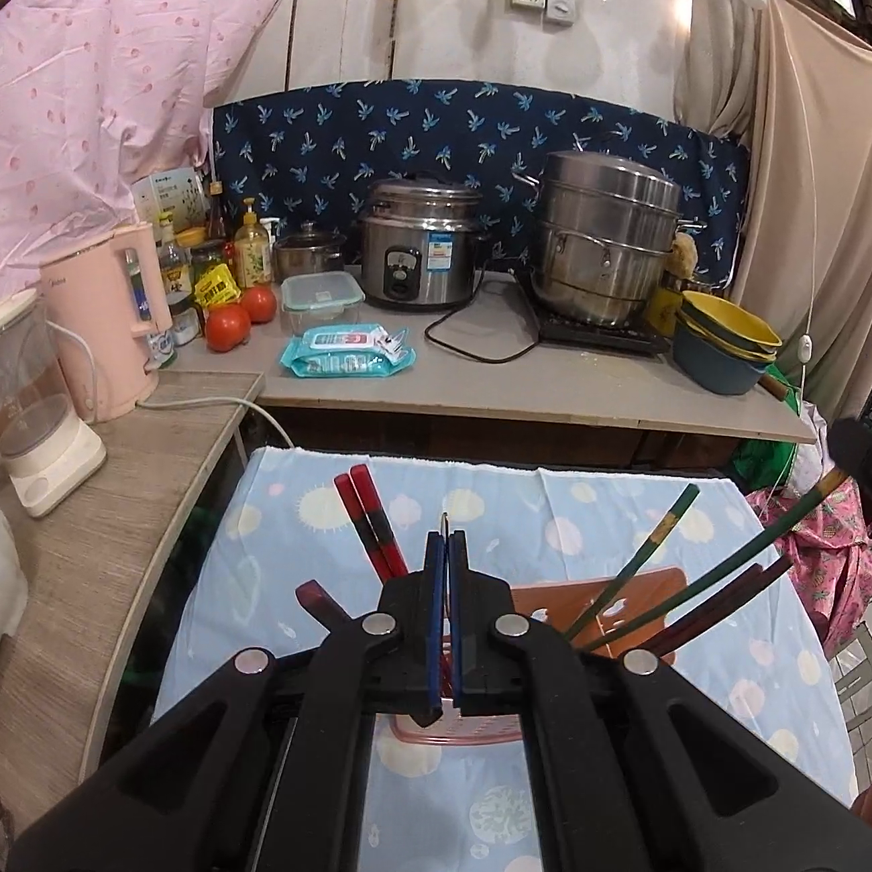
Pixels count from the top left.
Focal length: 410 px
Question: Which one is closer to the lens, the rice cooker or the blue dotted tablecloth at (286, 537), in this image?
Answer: the blue dotted tablecloth

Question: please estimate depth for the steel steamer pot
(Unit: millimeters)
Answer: 618 millimetres

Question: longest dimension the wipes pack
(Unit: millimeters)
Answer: 200 millimetres

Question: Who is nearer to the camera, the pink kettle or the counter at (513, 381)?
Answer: the pink kettle

